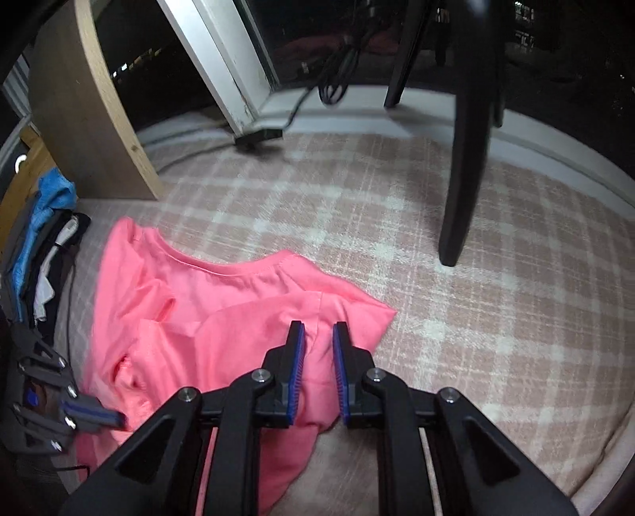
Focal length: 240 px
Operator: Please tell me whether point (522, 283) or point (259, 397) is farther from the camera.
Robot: point (522, 283)
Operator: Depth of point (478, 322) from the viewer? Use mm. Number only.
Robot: 123
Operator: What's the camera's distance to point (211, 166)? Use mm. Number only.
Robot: 251
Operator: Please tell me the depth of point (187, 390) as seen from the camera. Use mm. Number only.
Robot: 68
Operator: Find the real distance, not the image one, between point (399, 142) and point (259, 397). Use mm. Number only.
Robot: 222
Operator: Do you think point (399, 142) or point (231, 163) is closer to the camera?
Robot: point (399, 142)
